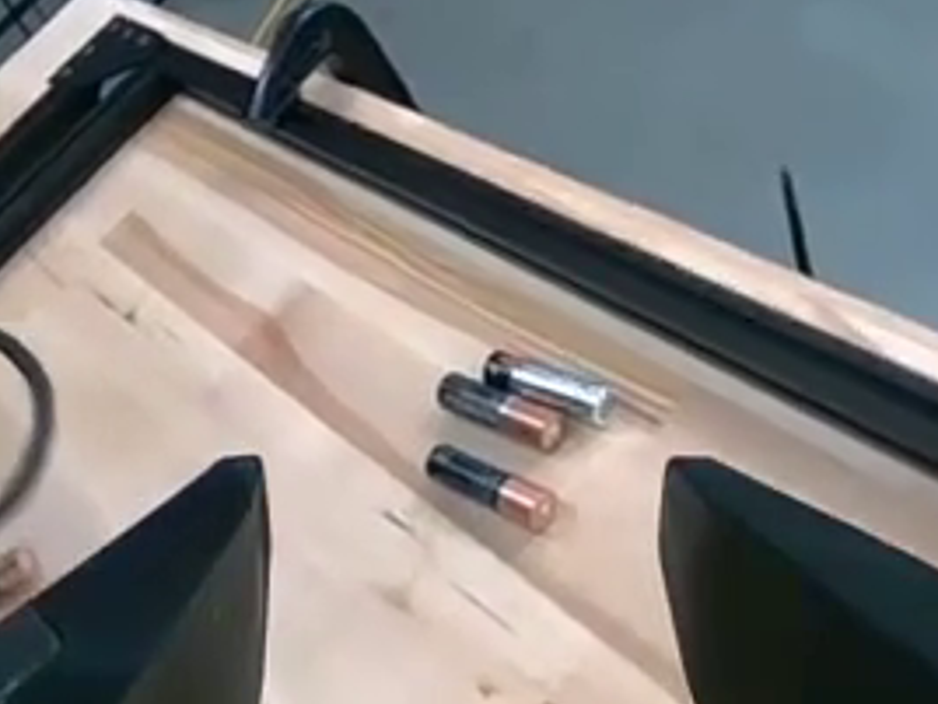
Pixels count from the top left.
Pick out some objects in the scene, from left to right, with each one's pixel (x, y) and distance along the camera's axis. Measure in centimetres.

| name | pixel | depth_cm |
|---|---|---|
| black clamp | [337, 40] | 57.2 |
| copper-top battery | [523, 418] | 39.4 |
| copper-top battery | [530, 506] | 37.5 |
| silver battery | [579, 394] | 39.0 |

